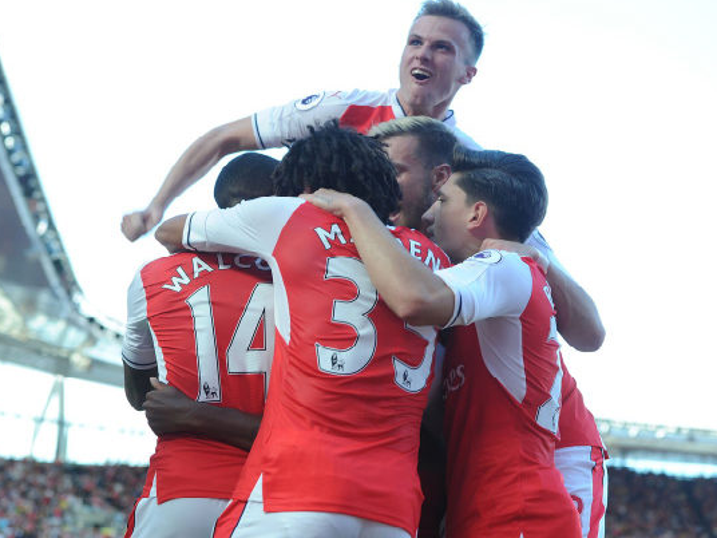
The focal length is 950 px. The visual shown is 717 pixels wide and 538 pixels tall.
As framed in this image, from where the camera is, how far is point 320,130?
3.01 metres

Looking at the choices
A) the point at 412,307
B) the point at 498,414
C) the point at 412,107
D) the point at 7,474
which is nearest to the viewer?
the point at 412,307

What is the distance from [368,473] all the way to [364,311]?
44cm

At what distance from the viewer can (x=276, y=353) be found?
9.01 ft

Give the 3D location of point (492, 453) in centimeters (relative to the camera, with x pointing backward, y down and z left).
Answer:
(-299, 58, -42)

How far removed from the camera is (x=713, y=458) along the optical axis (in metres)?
27.8

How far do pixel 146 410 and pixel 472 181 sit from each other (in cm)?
133

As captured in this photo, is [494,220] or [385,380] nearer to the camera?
[385,380]

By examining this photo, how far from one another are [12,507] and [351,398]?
851 inches

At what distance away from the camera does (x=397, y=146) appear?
144 inches

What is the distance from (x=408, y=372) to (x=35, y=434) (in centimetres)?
2437

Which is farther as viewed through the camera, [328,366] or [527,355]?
[527,355]

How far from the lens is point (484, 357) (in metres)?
3.05

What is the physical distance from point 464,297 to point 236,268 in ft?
3.13

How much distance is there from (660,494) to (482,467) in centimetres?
2751

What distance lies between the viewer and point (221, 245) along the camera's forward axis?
114 inches

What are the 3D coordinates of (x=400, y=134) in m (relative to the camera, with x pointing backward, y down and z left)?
(-3.68, -0.52, -0.16)

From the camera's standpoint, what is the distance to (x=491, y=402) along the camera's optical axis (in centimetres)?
303

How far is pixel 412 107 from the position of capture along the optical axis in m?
4.58

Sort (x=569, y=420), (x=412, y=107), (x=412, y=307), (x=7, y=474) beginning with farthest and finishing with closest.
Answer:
(x=7, y=474)
(x=412, y=107)
(x=569, y=420)
(x=412, y=307)

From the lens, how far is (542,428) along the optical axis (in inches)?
120

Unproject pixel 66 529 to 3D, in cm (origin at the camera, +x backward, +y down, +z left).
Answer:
(-2140, 581, 653)

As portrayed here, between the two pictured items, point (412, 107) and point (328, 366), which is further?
point (412, 107)
